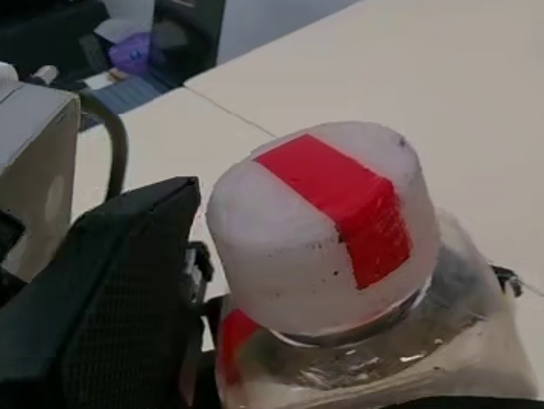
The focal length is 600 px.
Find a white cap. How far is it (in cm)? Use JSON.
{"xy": [322, 221], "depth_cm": 8.7}
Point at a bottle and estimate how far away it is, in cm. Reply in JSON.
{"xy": [363, 306], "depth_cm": 9.4}
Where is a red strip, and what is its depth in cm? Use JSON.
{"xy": [359, 199], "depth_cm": 8.8}
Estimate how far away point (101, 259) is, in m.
0.07
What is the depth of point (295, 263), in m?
0.09
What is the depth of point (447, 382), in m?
0.10
